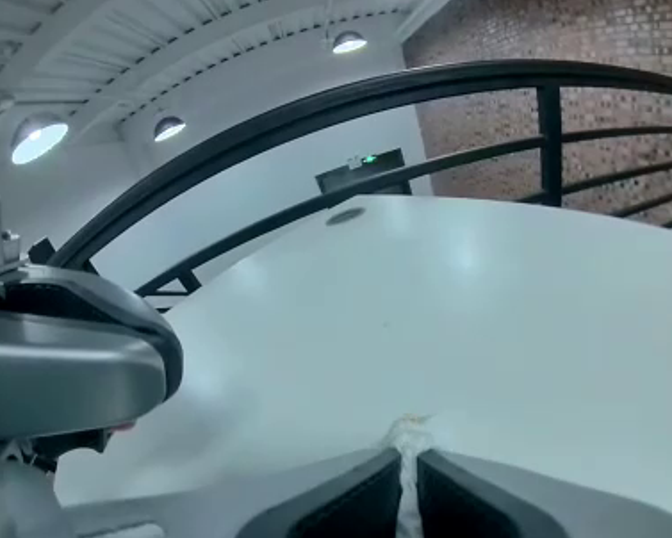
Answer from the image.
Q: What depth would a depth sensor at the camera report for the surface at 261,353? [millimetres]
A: ~223 mm
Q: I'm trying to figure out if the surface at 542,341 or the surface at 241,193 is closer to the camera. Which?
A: the surface at 542,341
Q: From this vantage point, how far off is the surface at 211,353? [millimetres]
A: ~259 mm
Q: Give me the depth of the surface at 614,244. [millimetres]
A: ~151 mm
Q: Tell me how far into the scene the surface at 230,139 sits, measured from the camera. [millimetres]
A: ~597 mm
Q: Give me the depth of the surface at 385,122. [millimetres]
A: ~5199 mm
